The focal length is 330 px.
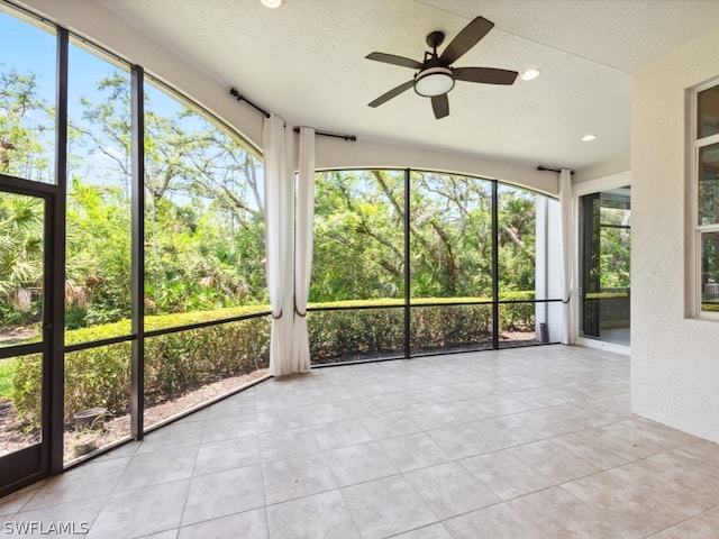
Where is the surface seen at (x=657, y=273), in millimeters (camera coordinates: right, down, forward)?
(2674, 35, 2979)

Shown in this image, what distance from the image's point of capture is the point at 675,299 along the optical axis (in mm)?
2859

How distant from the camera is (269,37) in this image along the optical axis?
106 inches

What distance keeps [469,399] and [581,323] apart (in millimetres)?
3964

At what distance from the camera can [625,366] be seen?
4.69 meters

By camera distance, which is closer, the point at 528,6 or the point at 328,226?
the point at 528,6

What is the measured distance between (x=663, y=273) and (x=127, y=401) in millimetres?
4942

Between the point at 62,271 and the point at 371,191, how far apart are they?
500cm

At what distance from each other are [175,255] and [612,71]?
4829 millimetres

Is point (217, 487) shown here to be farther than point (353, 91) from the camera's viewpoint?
No

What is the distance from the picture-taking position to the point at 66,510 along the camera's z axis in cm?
188

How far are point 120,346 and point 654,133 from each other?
5.13 m

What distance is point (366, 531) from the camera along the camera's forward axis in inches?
68.1

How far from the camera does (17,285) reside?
6.91 feet

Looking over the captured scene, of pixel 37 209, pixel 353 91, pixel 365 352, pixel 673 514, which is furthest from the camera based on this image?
pixel 365 352

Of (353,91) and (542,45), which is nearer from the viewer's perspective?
(542,45)

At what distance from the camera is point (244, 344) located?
4.29 meters

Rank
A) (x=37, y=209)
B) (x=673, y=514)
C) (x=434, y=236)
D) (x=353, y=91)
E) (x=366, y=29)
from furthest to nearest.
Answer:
(x=434, y=236) → (x=353, y=91) → (x=366, y=29) → (x=37, y=209) → (x=673, y=514)

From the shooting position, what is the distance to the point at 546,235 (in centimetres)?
657

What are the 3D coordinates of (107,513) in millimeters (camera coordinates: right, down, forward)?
(-1409, 1365, 1855)

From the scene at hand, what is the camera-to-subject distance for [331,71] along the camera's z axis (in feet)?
10.4

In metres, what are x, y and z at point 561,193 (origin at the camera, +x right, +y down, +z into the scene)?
(3.69, -1.39, 6.09)

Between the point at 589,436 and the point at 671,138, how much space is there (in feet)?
8.61
